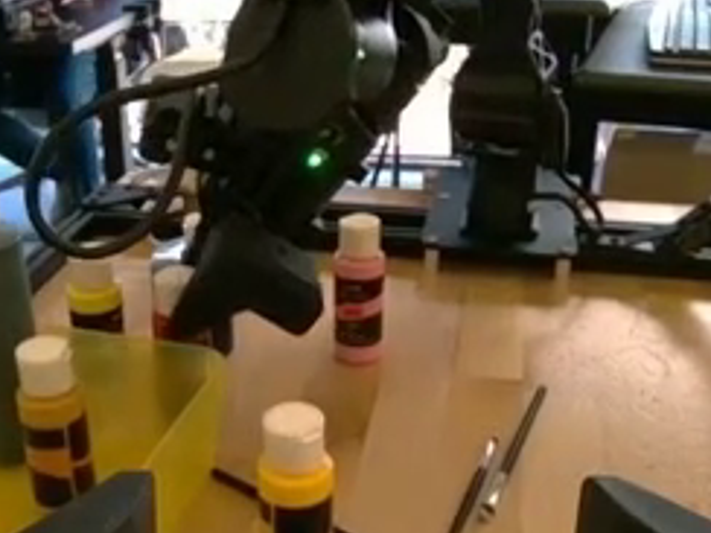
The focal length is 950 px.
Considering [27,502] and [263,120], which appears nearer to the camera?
[263,120]

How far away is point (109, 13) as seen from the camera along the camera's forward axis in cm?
223.5

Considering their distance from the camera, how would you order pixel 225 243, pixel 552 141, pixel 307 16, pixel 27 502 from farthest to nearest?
1. pixel 552 141
2. pixel 27 502
3. pixel 225 243
4. pixel 307 16

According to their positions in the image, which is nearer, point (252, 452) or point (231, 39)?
point (231, 39)

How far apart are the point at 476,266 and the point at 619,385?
20.2 cm

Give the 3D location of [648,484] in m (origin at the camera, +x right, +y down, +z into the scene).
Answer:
(0.165, 0.124, 0.540)

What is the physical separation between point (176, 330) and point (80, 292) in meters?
0.076

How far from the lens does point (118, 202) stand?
0.870 meters

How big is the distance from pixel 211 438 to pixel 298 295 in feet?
0.362

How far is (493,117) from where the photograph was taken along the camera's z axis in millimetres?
753

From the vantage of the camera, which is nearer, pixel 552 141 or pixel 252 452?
pixel 252 452

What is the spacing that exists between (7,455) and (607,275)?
1.651ft

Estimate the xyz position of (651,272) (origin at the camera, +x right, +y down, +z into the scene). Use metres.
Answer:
(0.240, 0.007, 0.798)

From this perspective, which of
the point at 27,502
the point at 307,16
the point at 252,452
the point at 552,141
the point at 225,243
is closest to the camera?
the point at 307,16

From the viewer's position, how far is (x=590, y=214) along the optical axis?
84.4 cm

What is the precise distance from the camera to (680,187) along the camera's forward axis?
231.8 centimetres

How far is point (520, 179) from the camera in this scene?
31.14 inches

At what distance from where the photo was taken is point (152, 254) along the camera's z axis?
0.810 meters

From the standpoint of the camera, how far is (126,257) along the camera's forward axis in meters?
0.811

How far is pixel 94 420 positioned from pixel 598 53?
88.4 centimetres

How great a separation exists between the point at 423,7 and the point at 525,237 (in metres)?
0.350

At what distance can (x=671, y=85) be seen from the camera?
113.7 cm

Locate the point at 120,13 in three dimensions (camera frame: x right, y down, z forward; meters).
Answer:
(-0.560, -0.597, 2.250)
